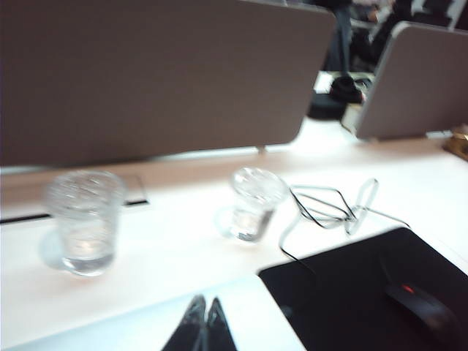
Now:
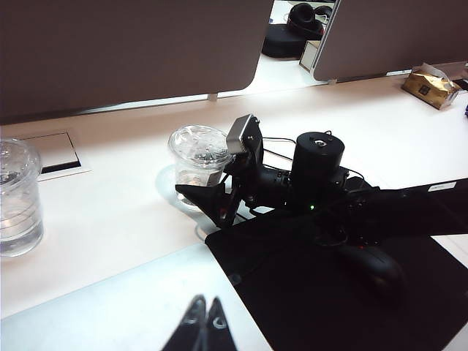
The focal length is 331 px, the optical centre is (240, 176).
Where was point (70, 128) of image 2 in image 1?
[140, 172]
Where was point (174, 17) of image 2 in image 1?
[235, 81]
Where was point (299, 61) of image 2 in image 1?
[340, 122]
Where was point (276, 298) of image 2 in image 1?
[330, 334]
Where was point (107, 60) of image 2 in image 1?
[178, 115]
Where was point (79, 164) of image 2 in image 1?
[147, 202]
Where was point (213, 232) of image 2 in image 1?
[268, 267]
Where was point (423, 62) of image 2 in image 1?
[463, 124]
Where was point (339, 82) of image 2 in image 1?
[381, 141]
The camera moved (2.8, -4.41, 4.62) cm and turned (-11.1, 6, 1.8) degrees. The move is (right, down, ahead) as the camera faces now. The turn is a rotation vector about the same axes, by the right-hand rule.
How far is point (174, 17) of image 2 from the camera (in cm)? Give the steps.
Same point in image 1: (235, 81)
Lens distortion: small
Without the rotation = (235, 81) rotated by (11.1, -6, -1.8) degrees = (194, 6)
Disparity in x = 194 - 174 = 20 px
Pixels from centre = 194 - 240 = -46 px
Depth = (focal length * move right - pixels from centre * move ahead) / disparity = (331 * 2.8 - (-46) * 4.62) / 20 = (926.8 - (-212.52)) / 20 = 1139.32 / 20 = 57.0 cm
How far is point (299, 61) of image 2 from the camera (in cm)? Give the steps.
Same point in image 1: (340, 122)
Lens distortion: small
Without the rotation = (340, 122) rotated by (11.1, -6, -1.8) degrees = (305, 53)
Disparity in y = 53 - 61 = -8 px, too small to triangulate
Depth by eye: about 108.0 cm
